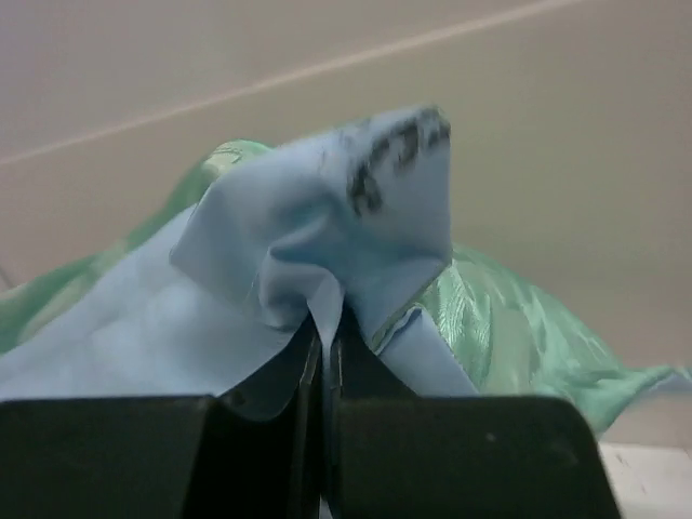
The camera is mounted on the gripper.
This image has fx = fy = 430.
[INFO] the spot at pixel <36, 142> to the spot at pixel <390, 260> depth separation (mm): 516
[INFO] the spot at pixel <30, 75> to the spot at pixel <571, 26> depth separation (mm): 243
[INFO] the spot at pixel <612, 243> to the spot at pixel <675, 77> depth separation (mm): 81
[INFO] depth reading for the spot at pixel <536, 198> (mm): 412
